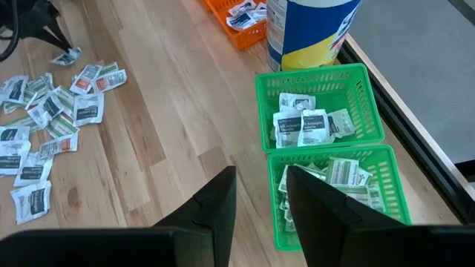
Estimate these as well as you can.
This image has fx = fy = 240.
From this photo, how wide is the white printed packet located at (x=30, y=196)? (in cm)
5.3 centimetres
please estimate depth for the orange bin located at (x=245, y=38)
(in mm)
390 millimetres
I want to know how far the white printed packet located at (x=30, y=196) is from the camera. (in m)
0.364 metres
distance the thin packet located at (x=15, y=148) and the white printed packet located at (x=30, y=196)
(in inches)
3.5 inches
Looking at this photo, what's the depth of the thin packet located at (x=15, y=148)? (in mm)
388 millimetres
